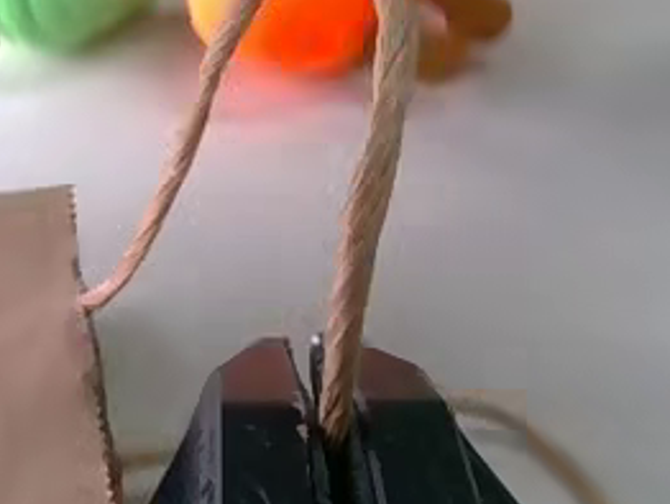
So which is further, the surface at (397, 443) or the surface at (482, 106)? surface at (482, 106)
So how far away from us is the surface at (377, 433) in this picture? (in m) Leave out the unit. 0.07
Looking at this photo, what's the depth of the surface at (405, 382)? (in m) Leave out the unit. 0.08
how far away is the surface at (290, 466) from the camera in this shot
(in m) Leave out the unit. 0.07
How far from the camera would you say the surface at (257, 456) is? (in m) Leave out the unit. 0.07
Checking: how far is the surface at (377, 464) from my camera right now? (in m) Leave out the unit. 0.07
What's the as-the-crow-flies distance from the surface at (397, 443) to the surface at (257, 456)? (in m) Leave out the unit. 0.01
